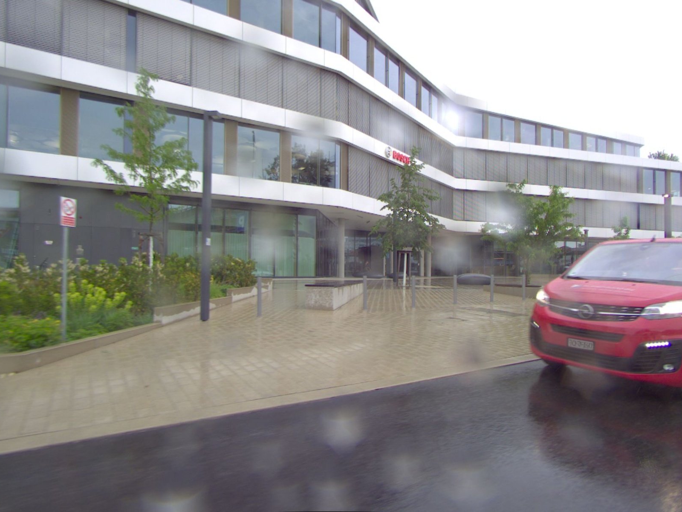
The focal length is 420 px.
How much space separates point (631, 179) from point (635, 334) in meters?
57.3

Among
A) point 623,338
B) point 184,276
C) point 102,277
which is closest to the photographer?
point 623,338

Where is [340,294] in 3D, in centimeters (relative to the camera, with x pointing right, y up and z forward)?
(-2, -113, 1274)

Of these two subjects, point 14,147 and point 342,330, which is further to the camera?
point 14,147

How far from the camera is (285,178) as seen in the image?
1006 inches

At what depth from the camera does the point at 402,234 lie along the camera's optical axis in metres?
22.1

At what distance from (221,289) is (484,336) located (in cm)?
852

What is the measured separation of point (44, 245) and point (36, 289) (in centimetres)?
1363

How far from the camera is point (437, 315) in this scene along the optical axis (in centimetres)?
1022

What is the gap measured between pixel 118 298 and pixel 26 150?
550 inches

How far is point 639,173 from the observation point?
5248cm

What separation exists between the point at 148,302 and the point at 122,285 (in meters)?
0.70

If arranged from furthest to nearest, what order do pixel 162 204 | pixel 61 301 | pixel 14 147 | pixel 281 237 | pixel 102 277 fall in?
pixel 281 237, pixel 14 147, pixel 162 204, pixel 102 277, pixel 61 301

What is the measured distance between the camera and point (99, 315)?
8522mm

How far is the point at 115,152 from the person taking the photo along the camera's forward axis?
11602mm

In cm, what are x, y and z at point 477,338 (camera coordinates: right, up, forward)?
(246, -143, 763)

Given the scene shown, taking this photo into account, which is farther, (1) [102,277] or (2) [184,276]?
(2) [184,276]

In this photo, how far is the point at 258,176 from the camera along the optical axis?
2412 centimetres

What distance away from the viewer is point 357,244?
4488 cm

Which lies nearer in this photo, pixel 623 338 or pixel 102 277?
pixel 623 338

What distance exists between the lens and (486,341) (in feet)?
24.2

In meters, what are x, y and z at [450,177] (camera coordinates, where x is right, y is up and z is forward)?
(11.01, 7.62, 42.67)

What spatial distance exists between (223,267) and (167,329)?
5737 millimetres
